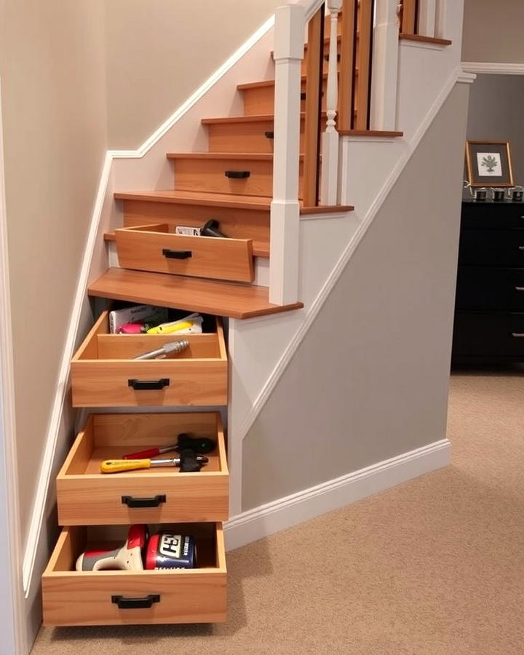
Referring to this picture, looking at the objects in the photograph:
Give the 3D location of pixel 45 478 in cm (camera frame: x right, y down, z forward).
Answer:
(-58, 40, 211)

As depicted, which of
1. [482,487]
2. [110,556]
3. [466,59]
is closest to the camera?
[110,556]

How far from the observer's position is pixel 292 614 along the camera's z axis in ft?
6.89

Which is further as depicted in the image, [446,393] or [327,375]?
[446,393]

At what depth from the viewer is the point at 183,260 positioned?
2672 mm

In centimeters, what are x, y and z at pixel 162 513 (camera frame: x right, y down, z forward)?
(-26, 49, 208)

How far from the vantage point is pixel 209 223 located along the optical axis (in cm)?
288

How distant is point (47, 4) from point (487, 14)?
2.75 meters

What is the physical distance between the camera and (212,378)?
219 centimetres

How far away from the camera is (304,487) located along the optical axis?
8.66ft

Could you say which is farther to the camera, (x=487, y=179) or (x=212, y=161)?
(x=487, y=179)

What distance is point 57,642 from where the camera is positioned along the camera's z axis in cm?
197

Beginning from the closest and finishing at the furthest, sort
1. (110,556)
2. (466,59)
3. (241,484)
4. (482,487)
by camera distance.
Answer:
(110,556)
(241,484)
(482,487)
(466,59)

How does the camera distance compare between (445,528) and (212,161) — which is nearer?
(445,528)

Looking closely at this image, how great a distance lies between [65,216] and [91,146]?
0.48 metres

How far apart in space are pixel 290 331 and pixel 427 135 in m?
0.90

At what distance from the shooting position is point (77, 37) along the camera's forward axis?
8.33 feet

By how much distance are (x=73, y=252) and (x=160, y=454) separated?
27.3 inches

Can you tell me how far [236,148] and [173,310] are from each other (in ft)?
3.17

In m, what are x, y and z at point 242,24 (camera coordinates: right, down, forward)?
(-0.09, -1.34, 3.51)

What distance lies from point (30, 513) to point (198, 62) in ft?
7.06

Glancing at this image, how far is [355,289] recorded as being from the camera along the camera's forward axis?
2672 millimetres

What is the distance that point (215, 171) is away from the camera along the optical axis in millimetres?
3223
